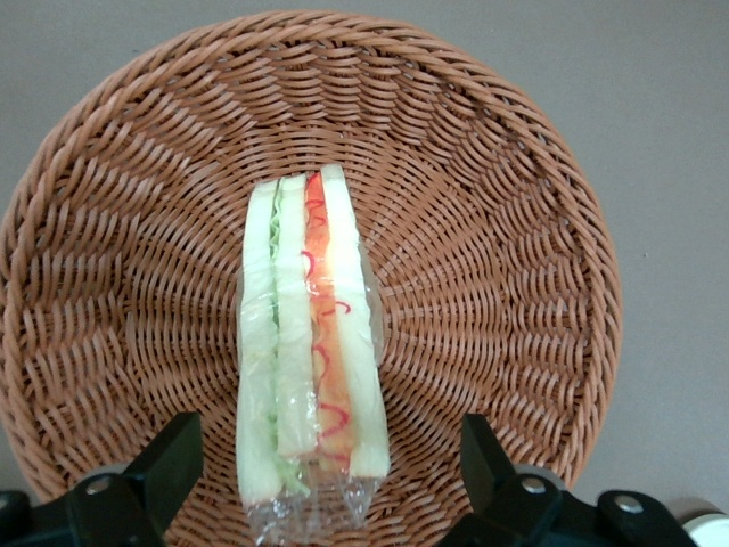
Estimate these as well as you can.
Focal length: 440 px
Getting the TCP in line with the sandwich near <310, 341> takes 1 cm left and 3 cm up.
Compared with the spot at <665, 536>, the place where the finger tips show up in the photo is higher.
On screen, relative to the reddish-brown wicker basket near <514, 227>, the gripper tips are lower.
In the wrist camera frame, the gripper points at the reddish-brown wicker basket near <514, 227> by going up.
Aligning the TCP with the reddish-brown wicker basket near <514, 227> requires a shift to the right.
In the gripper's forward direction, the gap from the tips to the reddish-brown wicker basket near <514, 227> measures 9 cm.
